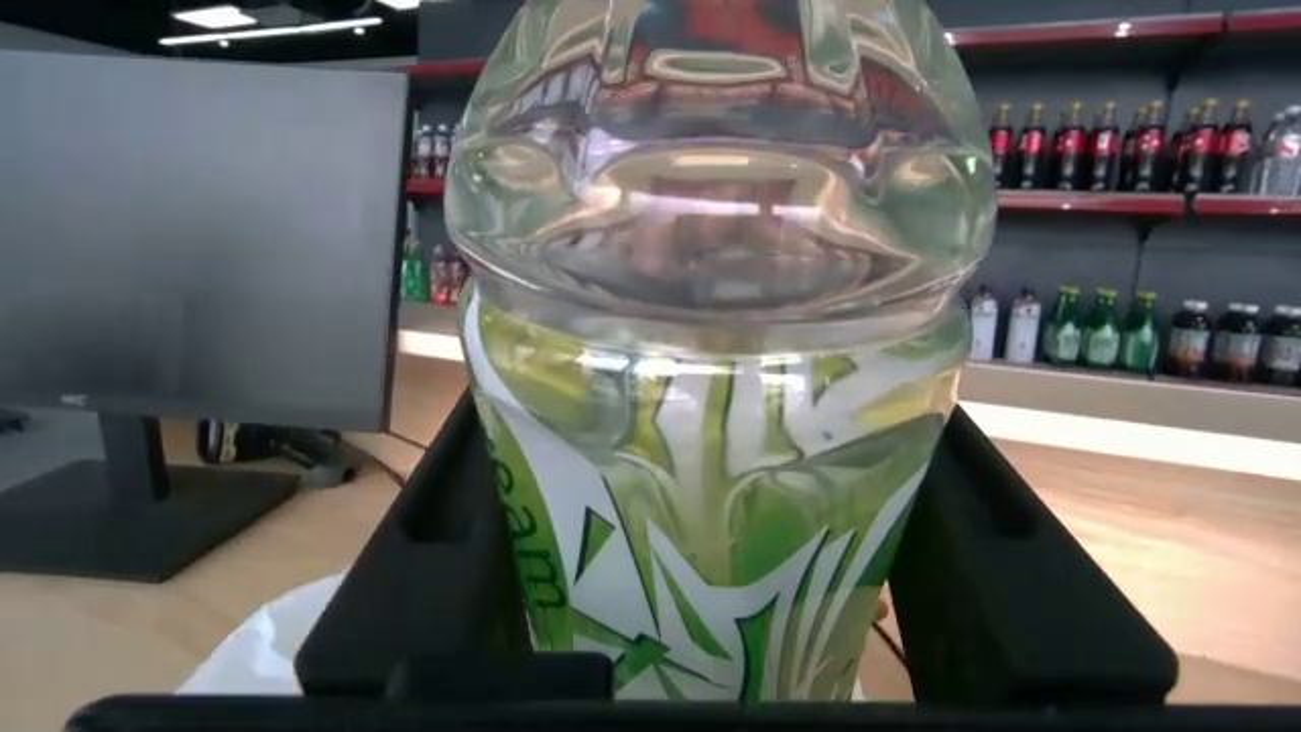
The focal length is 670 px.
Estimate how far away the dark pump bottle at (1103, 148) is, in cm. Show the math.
Real size ≈ 21.2 cm
Endpoints: (1102, 190), (1106, 105)
Size in pixels = √((1106 − 1102)² + (190 − 105)²) = 85 px
Distance = focal length × real size / size in pixels = 670 × 21.2 / 85 = 167.1 cm
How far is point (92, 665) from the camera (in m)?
0.398
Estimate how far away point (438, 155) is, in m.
2.075
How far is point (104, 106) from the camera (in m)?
0.543
